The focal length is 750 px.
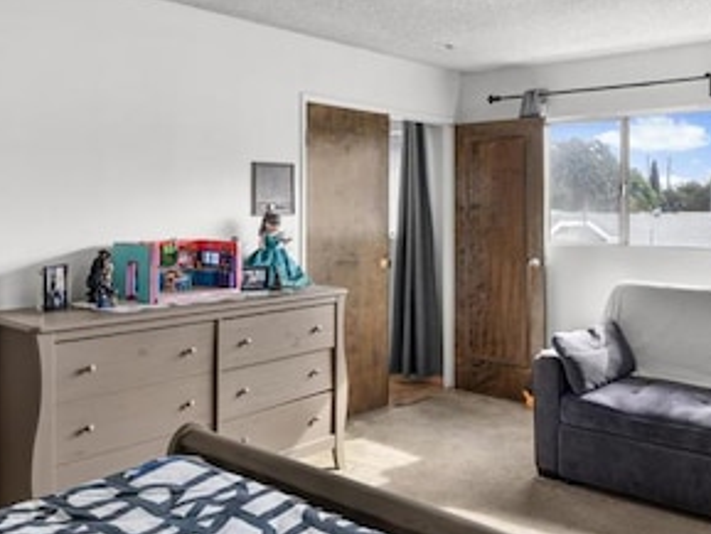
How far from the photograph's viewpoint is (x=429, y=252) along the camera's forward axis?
6.01 metres

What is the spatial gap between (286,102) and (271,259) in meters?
1.00

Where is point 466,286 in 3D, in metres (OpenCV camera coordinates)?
(0.84, 0.14, 5.63)

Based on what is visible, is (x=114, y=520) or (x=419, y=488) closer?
(x=114, y=520)

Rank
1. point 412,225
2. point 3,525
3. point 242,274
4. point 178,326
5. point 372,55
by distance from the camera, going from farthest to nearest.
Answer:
point 412,225, point 372,55, point 242,274, point 178,326, point 3,525

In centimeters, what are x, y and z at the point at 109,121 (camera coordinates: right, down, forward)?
(-116, -69, 354)

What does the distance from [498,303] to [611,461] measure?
1.96m

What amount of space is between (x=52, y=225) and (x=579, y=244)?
3.34 meters

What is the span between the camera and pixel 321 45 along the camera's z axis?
179 inches

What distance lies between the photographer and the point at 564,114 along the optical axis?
200 inches

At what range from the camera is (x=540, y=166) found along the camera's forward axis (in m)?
5.15

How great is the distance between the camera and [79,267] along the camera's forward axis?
3498 mm

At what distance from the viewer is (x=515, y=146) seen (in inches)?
207

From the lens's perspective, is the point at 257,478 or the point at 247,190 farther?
the point at 247,190

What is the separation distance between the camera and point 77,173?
11.3ft

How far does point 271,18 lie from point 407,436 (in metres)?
2.59

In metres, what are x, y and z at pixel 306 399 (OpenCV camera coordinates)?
(-0.24, 0.67, 3.93)

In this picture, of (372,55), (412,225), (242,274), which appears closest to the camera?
(242,274)

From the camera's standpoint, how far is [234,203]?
13.6 ft

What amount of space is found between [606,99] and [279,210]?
2.33 m

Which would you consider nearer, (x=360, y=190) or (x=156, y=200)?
(x=156, y=200)

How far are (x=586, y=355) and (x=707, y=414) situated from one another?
0.64 metres

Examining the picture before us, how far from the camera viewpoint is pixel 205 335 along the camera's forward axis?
3.43 m
